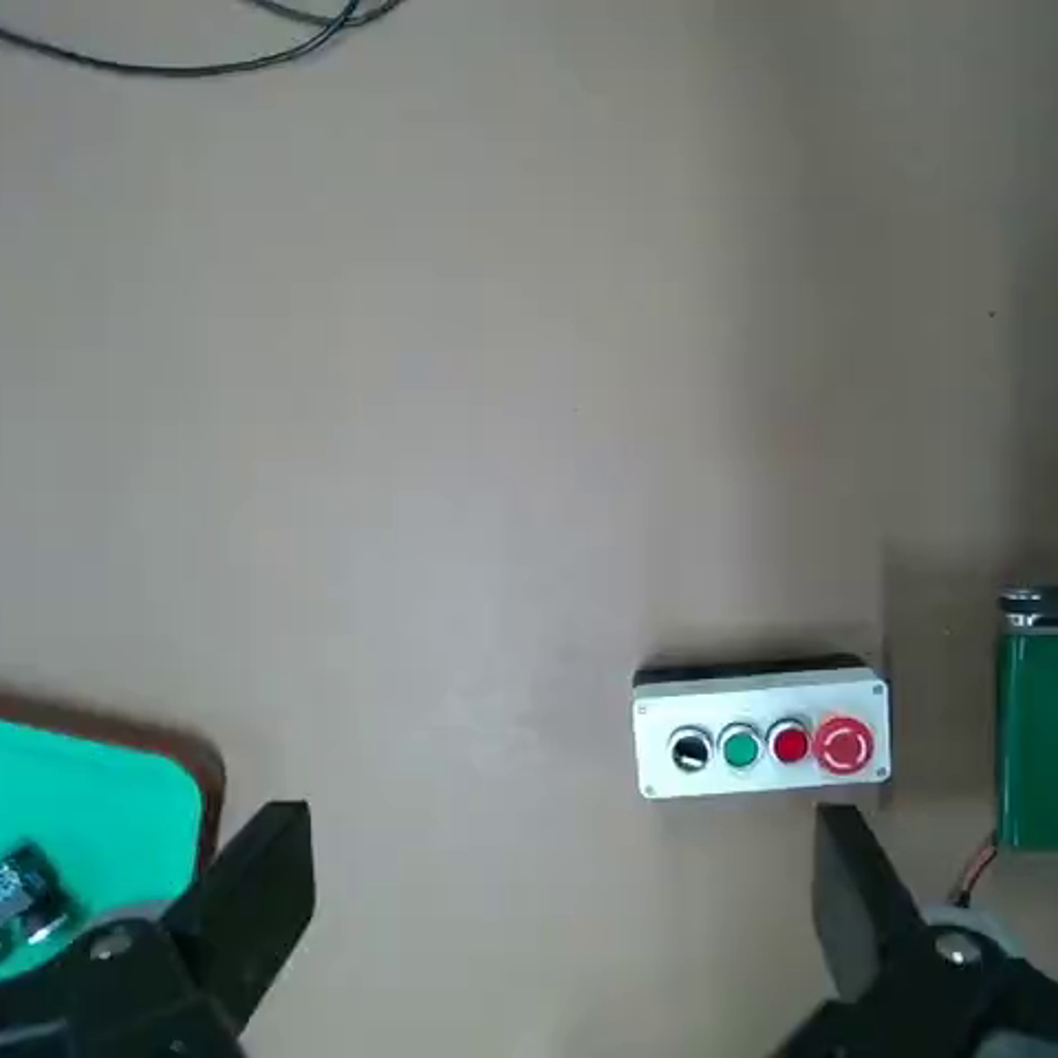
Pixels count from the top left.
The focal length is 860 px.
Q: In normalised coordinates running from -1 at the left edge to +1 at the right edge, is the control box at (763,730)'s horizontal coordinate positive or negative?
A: Positive.
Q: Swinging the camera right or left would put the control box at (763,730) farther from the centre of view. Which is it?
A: Left.
